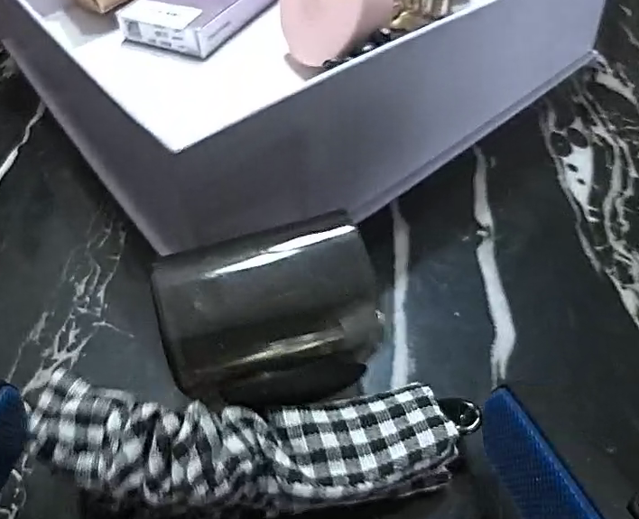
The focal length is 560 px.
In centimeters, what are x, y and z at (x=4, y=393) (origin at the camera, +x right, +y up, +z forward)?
(-6.0, -2.7, 9.4)

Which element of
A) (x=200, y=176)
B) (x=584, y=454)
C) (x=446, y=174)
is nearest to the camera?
(x=584, y=454)

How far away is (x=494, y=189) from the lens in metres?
0.183

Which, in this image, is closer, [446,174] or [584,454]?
[584,454]

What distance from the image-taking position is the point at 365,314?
0.109 meters

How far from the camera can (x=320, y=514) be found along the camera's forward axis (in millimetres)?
120

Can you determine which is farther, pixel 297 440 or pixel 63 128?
pixel 63 128

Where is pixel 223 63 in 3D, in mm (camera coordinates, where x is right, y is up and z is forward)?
(-40, 83, 222)

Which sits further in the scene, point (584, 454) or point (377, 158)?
point (377, 158)

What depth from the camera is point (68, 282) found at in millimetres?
158

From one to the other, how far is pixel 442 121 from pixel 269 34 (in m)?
0.106

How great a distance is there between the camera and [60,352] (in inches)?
5.66

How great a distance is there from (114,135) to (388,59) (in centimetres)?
7.5

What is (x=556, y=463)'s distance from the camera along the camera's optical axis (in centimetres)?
8.4

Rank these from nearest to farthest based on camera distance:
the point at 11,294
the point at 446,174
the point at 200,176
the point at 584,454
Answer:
the point at 584,454, the point at 200,176, the point at 11,294, the point at 446,174

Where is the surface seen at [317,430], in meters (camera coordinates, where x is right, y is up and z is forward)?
(0.000, -0.033, 0.105)

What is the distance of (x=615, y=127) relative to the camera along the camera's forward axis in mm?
205

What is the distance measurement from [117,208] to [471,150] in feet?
0.415

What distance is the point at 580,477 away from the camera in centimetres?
7.8

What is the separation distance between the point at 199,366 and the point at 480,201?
0.378 ft

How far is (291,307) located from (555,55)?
167mm

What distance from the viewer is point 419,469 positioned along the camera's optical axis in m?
0.103

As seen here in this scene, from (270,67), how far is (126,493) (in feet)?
0.579
